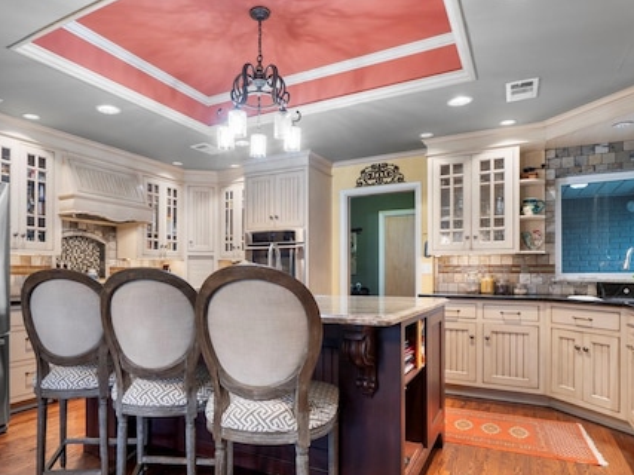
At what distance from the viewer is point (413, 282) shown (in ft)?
23.0

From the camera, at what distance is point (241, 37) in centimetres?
299

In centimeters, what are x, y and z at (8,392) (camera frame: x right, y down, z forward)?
(-222, 111, 289)

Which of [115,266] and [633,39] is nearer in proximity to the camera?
[633,39]

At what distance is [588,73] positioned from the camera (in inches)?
126

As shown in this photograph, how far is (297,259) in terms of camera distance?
4.90 meters

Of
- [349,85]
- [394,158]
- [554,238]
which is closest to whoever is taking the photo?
[349,85]

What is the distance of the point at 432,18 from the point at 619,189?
2577 millimetres

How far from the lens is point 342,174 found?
547 centimetres

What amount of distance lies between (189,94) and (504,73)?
245cm

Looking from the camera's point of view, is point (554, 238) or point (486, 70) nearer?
point (486, 70)

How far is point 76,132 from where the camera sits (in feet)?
13.3

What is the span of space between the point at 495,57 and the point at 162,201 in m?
3.87

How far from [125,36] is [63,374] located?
2.22 metres

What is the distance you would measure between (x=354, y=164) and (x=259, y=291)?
13.4 ft

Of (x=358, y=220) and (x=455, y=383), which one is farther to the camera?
(x=358, y=220)

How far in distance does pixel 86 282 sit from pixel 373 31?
93.2 inches

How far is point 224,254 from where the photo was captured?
5706 mm

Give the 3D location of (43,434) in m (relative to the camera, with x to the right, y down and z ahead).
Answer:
(-1.30, 0.94, 1.92)

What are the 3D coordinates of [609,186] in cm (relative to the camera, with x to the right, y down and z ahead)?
(262, -45, 425)

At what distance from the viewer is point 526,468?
2586 millimetres

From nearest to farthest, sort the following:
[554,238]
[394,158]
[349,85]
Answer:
[349,85] < [554,238] < [394,158]

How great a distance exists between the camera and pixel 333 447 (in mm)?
1811
